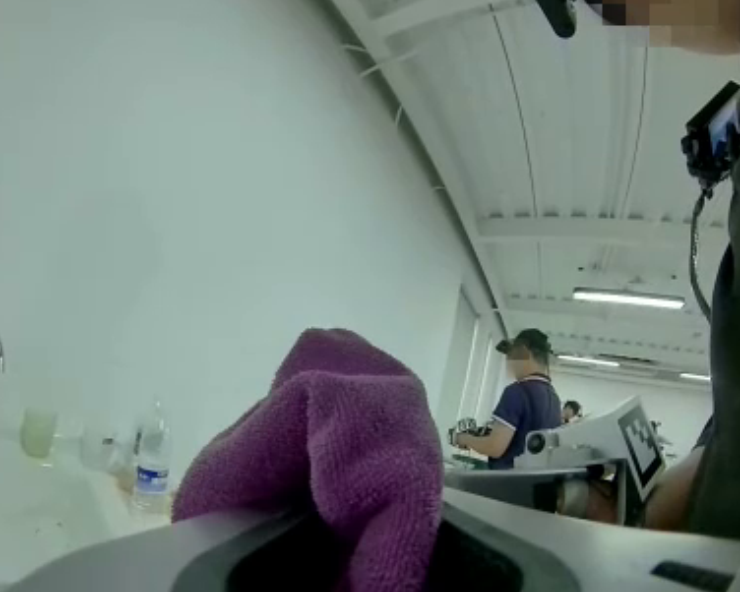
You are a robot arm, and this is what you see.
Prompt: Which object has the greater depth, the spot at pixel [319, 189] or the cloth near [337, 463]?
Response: the spot at pixel [319, 189]

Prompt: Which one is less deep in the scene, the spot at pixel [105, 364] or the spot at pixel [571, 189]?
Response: the spot at pixel [105, 364]

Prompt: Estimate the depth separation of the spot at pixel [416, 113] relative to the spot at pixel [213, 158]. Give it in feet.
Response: around 3 ft

